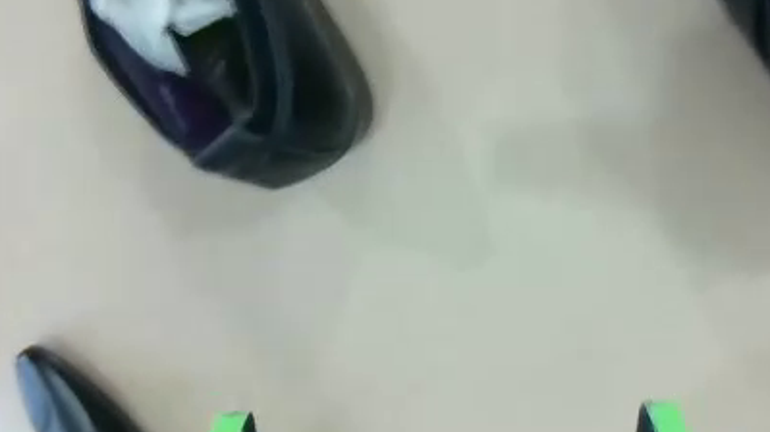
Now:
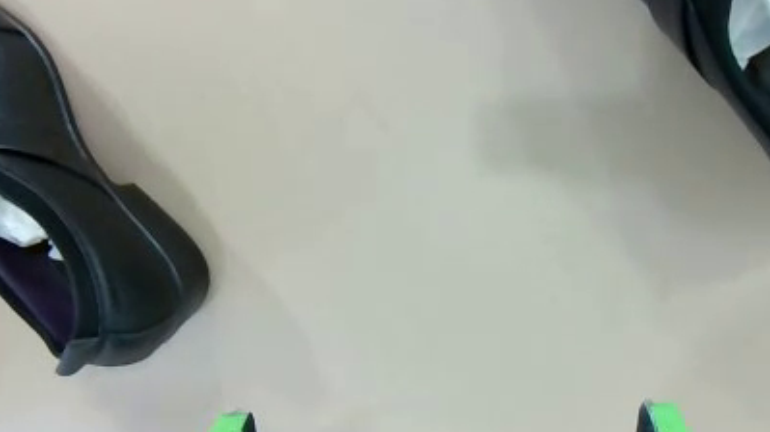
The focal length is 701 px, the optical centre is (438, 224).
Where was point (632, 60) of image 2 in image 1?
[689, 52]
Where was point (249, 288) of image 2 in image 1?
[284, 251]
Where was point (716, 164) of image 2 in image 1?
[763, 160]
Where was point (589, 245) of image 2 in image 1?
[633, 230]
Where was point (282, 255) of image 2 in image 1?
[322, 220]
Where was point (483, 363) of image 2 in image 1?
[517, 342]
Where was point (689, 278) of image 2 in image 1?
[728, 270]
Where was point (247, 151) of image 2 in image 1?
hidden
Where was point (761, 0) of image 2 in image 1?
out of view
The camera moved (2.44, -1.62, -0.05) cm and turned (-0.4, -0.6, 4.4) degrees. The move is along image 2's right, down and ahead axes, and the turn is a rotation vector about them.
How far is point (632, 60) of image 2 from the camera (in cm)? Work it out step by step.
In image 1: (689, 52)
Lens distortion: too large to triangulate
Depth ≈ 28.8 cm
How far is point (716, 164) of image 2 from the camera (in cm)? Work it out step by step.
In image 1: (763, 160)
Lens distortion: too large to triangulate
Depth ≈ 29.0 cm
